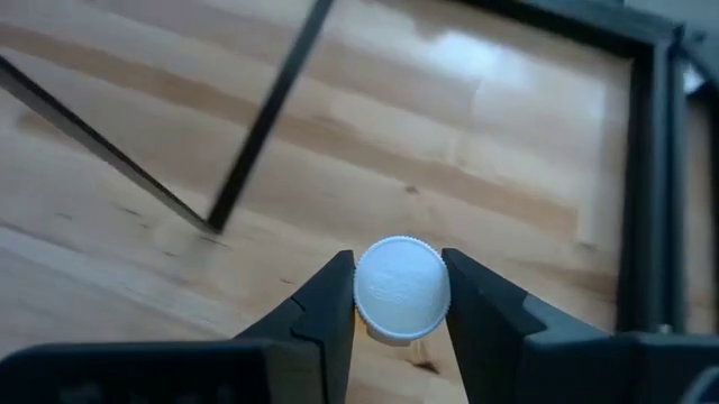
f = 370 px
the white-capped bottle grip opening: 0.026 m.
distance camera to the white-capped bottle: 0.096 m.
